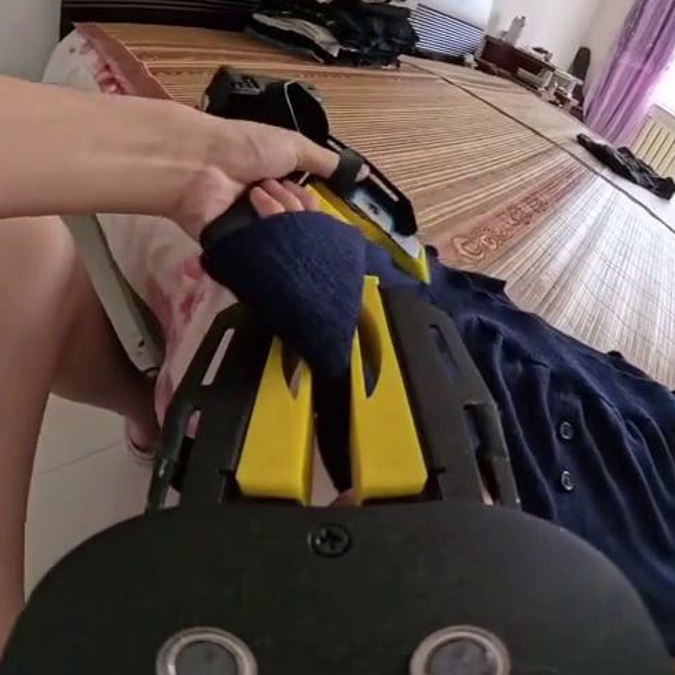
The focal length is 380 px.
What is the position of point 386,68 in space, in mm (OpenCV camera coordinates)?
(168, -865, 1040)

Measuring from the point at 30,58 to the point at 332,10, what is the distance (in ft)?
3.262

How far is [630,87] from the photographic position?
2.785m

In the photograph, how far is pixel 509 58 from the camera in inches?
77.99

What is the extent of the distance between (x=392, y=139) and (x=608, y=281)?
48.5cm

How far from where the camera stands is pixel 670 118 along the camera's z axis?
2.759m

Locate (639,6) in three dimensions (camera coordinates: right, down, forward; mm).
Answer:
(3262, -3127, 2192)

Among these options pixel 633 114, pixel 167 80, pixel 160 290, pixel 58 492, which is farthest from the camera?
pixel 633 114

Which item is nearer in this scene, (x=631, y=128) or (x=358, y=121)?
(x=358, y=121)

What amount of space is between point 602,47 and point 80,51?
15.730 ft

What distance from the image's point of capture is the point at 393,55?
1035 mm

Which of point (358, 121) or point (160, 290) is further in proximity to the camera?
point (358, 121)

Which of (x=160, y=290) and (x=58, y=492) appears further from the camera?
(x=58, y=492)

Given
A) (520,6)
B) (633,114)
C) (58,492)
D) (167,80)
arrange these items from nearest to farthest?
(167,80), (58,492), (520,6), (633,114)

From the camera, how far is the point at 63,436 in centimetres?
79.8

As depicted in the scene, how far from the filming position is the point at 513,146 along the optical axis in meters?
0.882

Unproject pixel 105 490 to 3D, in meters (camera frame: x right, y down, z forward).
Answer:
(-0.510, 0.373, 0.770)

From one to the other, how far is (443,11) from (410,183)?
182.8cm

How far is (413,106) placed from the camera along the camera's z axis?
84.6 centimetres

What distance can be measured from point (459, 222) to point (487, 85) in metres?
1.423

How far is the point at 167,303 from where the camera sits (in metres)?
0.393

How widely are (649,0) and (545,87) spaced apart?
2.458 metres

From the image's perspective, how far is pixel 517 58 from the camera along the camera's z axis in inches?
77.11
